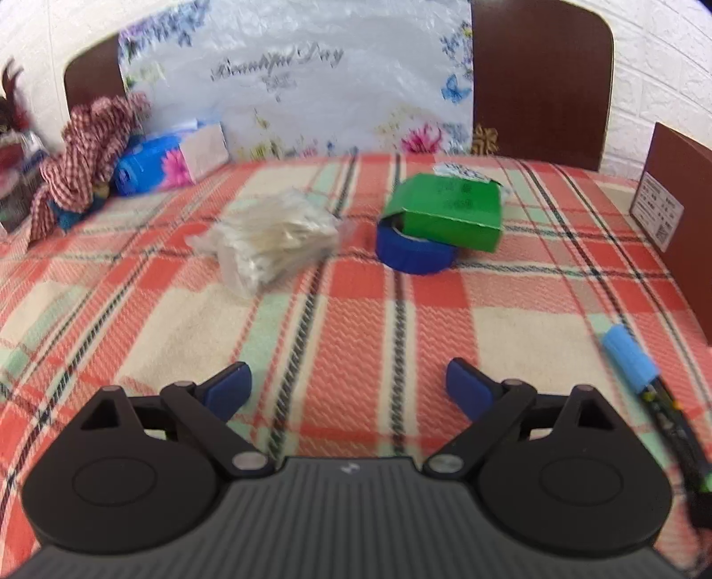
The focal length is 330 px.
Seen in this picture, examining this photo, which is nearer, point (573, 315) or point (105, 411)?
point (105, 411)

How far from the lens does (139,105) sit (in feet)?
1.209

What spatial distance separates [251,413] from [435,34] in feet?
1.362

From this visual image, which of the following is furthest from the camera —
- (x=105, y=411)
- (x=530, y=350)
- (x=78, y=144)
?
(x=78, y=144)

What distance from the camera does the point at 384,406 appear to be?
140mm

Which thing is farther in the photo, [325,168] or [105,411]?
[325,168]

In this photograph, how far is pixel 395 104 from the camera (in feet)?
1.185

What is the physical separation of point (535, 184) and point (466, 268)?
0.599ft

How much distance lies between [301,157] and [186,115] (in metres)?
0.187

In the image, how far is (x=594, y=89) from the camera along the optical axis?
0.292 metres

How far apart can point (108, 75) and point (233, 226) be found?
0.427 meters

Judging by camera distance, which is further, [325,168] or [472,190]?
[325,168]

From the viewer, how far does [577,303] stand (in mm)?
179

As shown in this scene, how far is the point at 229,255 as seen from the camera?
20.1cm

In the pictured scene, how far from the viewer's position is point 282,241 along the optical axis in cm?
20.6

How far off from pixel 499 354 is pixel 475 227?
0.251 feet

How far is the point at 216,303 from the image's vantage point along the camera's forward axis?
0.196 metres

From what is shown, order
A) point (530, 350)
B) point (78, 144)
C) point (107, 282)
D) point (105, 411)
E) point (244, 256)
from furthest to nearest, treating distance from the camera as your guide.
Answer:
point (78, 144) > point (107, 282) > point (244, 256) > point (530, 350) > point (105, 411)

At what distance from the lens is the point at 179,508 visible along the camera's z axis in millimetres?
45

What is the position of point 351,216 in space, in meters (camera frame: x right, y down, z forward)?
(0.003, -0.058, 0.265)

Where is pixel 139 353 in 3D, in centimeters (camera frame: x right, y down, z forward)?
(-12.3, 3.9, 16.6)

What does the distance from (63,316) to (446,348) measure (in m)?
0.279

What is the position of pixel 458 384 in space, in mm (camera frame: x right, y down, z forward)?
(44, 38, 122)
